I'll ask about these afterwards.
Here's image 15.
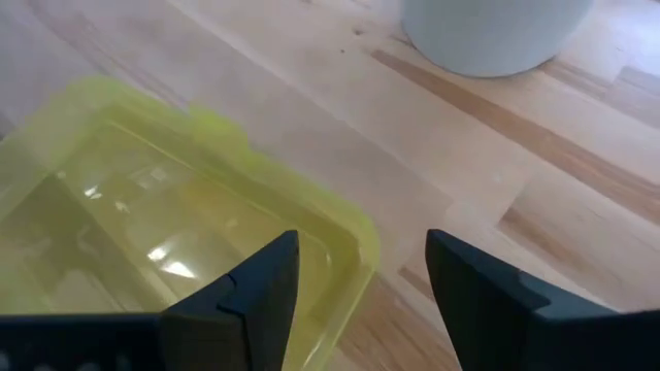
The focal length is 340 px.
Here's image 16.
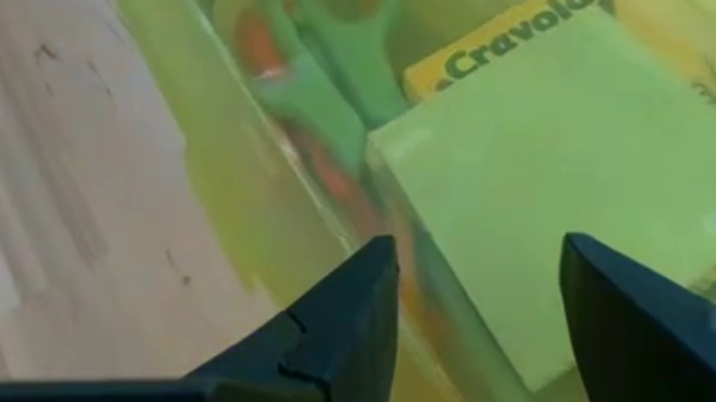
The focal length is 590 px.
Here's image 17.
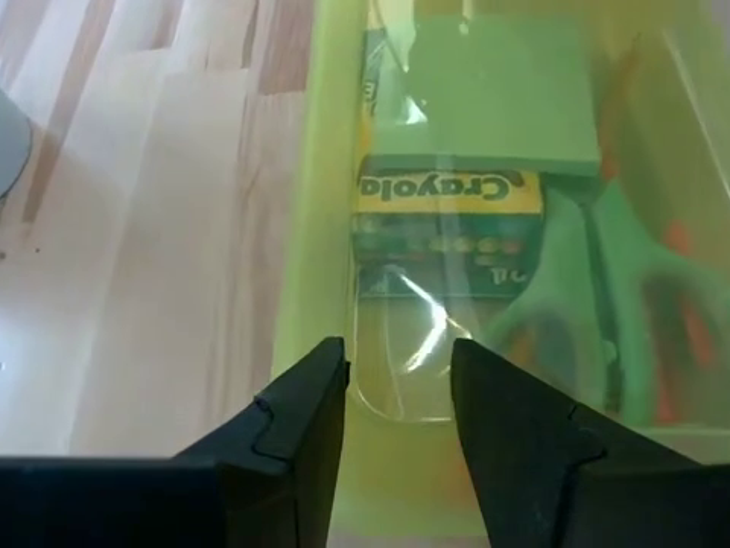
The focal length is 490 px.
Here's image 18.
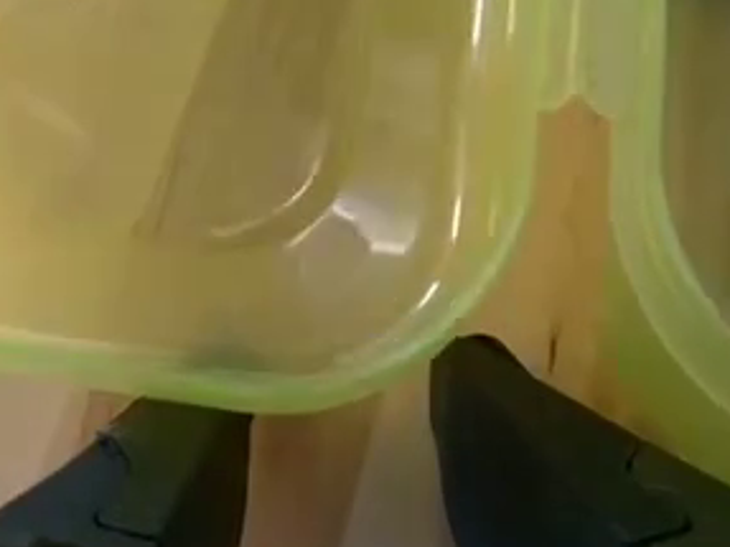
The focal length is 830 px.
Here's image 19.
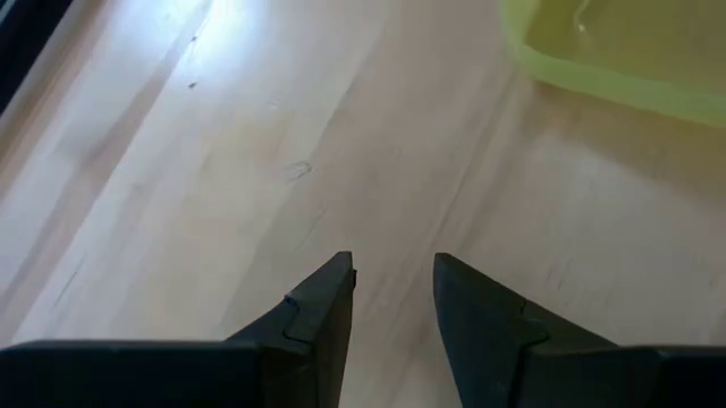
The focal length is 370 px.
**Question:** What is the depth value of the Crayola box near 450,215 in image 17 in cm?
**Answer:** Approx. 17.8 cm.

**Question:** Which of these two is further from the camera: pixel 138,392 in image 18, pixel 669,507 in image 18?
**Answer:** Pixel 138,392 in image 18.

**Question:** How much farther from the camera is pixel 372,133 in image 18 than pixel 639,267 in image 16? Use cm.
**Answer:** 3.8 cm.

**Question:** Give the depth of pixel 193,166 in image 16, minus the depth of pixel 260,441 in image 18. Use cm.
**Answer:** 10.6 cm.

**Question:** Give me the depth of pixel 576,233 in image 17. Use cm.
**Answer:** Approx. 17.3 cm.

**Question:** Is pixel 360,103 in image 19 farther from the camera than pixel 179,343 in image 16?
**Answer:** No.

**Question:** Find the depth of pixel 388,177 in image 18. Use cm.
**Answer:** Approx. 12.1 cm.

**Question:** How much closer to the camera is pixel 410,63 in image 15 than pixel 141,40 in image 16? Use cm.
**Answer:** 4.7 cm.

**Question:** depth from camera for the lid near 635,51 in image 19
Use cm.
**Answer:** Approx. 11.0 cm.

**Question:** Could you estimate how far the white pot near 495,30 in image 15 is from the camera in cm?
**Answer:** Approx. 15.7 cm.

